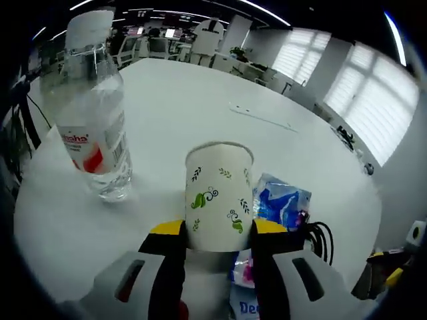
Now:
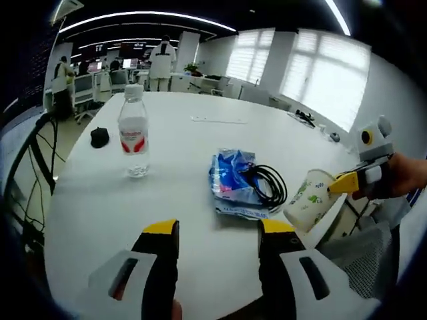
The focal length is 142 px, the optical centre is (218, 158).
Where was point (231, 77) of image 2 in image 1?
[278, 71]
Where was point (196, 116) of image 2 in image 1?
[237, 105]
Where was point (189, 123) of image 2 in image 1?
[226, 114]
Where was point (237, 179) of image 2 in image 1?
hidden
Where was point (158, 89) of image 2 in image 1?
[199, 64]
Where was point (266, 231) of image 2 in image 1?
on the gripper
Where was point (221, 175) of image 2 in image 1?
hidden
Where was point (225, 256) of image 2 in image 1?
out of view
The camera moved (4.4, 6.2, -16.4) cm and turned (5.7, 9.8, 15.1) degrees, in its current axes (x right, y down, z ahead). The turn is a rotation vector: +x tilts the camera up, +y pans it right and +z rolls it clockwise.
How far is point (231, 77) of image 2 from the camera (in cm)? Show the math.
In image 1: (278, 71)
Lens distortion: too large to triangulate
Estimated depth ≈ 413.8 cm
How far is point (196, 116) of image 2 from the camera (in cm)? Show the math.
In image 1: (237, 105)
Lens distortion: small
Corrected for the turn = (237, 105) rotated by (-5.7, -9.8, -15.1) degrees = (200, 121)
Parallax in y = 121 − 116 = 5 px, too small to triangulate
Estimated depth ≈ 60.9 cm
